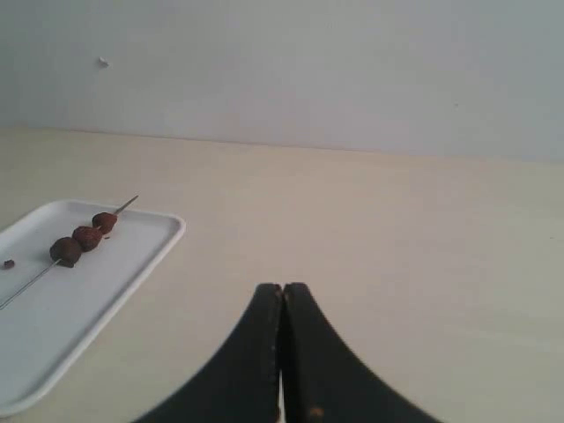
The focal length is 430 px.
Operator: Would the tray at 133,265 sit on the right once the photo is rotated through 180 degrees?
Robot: Yes
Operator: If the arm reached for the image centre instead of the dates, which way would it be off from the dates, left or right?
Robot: Right
